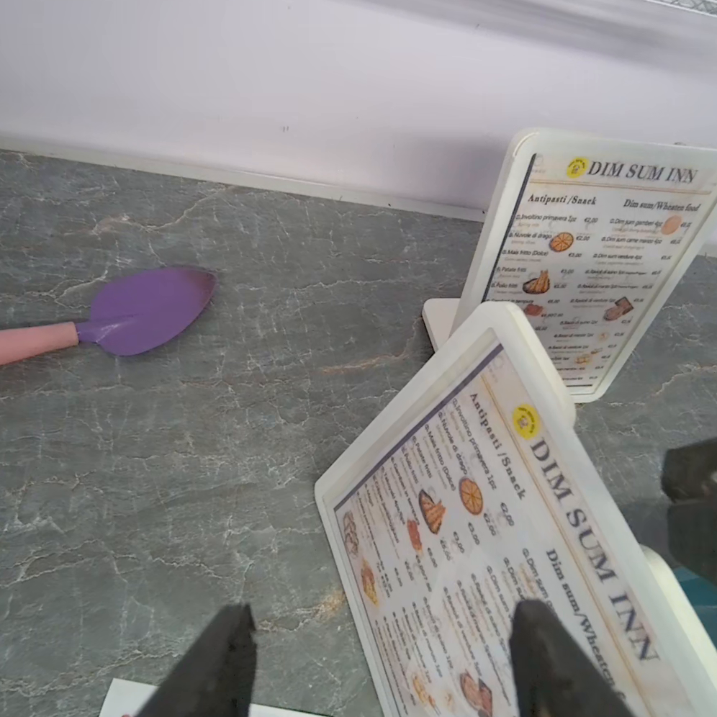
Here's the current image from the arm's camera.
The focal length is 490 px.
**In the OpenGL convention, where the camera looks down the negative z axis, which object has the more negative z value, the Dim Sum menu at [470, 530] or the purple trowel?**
The purple trowel

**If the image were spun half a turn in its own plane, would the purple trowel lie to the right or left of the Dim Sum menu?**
Right

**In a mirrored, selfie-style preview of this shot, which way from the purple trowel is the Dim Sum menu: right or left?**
Left

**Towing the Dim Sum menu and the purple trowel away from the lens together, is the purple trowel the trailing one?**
No

